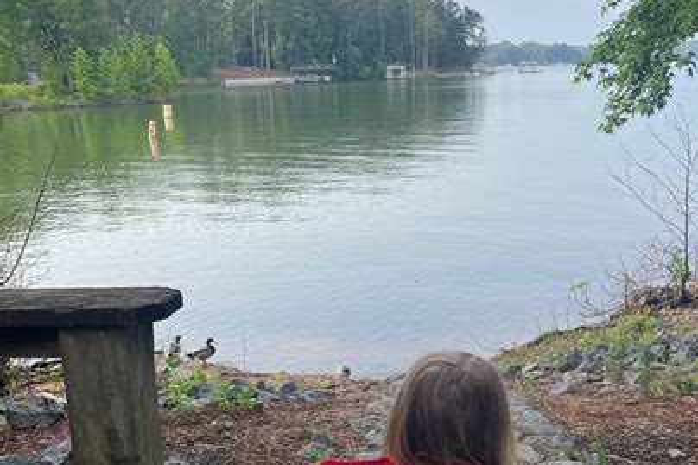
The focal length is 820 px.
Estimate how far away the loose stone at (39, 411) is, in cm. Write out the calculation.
Opposite edges: (5, 415), (65, 406)
Real size ≈ 37.4 cm
Size in pixels = √((65 − 5)² + (415 − 406)²) = 61 px
Distance = focal length × real size ÷ size in pixels = 820 × 37.4 ÷ 61 = 502.8 cm
